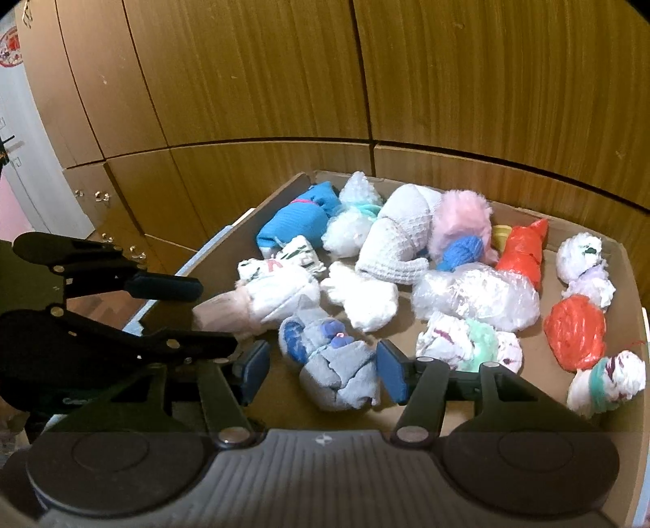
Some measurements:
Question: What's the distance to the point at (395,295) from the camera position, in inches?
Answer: 7 in

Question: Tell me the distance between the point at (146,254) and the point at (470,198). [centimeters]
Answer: 77 cm

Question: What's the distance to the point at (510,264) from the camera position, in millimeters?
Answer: 169 mm

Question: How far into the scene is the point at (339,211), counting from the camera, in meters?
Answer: 0.24 m

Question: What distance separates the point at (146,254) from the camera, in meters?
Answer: 0.70 m

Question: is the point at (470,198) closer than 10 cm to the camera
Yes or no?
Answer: no

